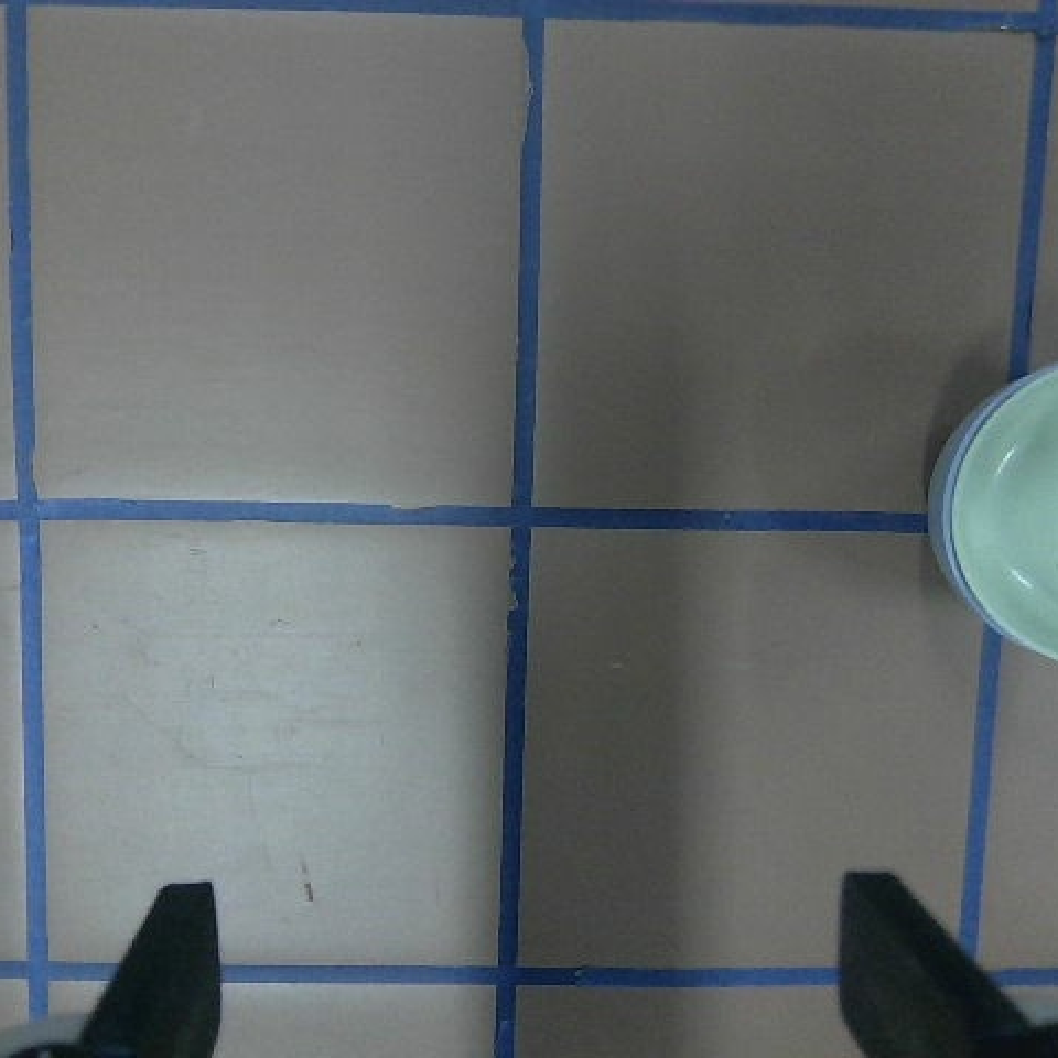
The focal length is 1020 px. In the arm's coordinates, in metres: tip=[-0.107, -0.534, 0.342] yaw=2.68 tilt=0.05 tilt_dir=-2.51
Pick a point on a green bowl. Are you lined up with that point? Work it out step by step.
Green bowl: at (1037, 483)
Spot straight below the gripper: (456, 603)
Offset right in the image ≈ 0.281 m
Offset up in the image ≈ 0.055 m
Image right, in the arm's axes = (cos(yaw), sin(yaw)) = (cos(2.68), sin(2.68)) = (-0.895, 0.445)
Image up, in the arm's axes = (-sin(yaw), cos(yaw)) = (-0.445, -0.895)
Move = offset right · image right + offset up · image up = 0.281 · (-0.895, 0.445) + 0.055 · (-0.445, -0.895) = (-0.276, 0.076) m
Goal = tip + move = (-0.107, -0.534) + (-0.276, 0.076) = (-0.383, -0.458) m
Length of the move = √((-0.276)² + 0.076²) = 0.286 m
Lined up (within 0.02 m)? 0.286 ≥ 0.02, so no
